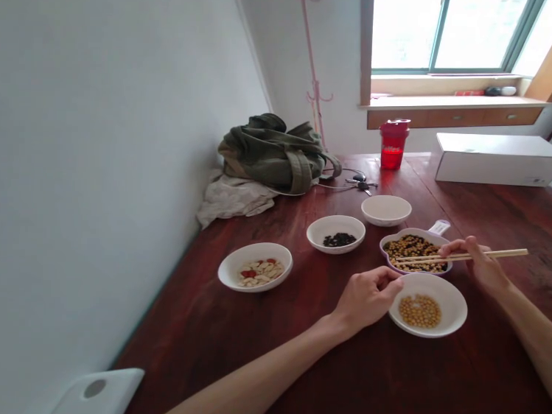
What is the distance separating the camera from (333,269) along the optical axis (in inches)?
17.66

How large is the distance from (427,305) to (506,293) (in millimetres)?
121

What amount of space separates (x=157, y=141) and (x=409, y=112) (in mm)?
1835

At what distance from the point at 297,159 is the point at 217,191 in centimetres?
22.6

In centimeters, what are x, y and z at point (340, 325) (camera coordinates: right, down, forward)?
(8.2, 21.1, 29.6)

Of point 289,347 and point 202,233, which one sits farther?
point 202,233

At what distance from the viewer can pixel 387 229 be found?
50.4 cm

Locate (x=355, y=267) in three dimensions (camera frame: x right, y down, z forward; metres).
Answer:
(0.153, 0.162, 0.442)

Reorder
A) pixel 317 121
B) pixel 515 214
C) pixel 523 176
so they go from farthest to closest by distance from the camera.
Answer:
pixel 317 121 → pixel 523 176 → pixel 515 214

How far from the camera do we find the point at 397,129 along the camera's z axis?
2.192 feet

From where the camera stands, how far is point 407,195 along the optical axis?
605mm

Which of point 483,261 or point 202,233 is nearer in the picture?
point 483,261

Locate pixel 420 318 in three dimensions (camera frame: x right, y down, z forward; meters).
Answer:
(0.213, 0.230, 0.301)

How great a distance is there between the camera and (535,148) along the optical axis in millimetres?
495

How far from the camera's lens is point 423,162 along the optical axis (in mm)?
775

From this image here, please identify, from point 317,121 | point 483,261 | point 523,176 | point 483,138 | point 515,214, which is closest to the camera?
point 483,261

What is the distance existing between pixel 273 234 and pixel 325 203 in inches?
7.28

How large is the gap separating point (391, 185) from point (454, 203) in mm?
208

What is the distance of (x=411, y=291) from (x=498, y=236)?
282 millimetres

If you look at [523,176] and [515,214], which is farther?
[523,176]

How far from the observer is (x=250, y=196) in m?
0.651

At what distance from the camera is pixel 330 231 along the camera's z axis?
0.524 meters

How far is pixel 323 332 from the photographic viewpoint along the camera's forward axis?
29.0 centimetres
